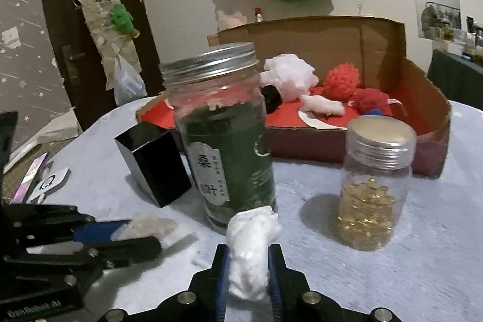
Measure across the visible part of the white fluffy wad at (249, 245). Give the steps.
Physical span ≈ 4.9 cm
Edges: (239, 298), (258, 207)
Span in the image = √((258 - 239)² + (298 - 207)²) = 93 px
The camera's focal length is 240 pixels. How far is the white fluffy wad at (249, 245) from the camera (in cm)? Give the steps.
Distance = focal length × physical span / span in the image = 240 × 4.9 / 93 = 12.6 cm
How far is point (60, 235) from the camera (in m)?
0.134
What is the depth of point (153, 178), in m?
0.199
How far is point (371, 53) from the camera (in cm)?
31.6
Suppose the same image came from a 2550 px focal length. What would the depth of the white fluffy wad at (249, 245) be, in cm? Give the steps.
Distance = focal length × physical span / span in the image = 2550 × 4.9 / 93 = 134.4 cm
